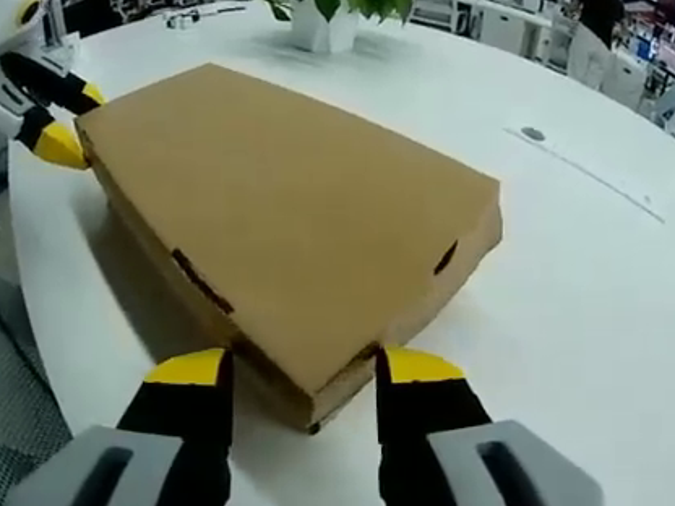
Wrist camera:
Pick the farther one: the spot at pixel [580, 174] or the spot at pixel [286, 197].
a: the spot at pixel [286, 197]
b: the spot at pixel [580, 174]
b
Pick the farther one: the box @ [284, 200] or the spot at pixel [216, 289].
a: the box @ [284, 200]
b: the spot at pixel [216, 289]
a
Pick the farther one: the spot at pixel [193, 234] or the spot at pixel [211, 169].
a: the spot at pixel [193, 234]
b: the spot at pixel [211, 169]
b
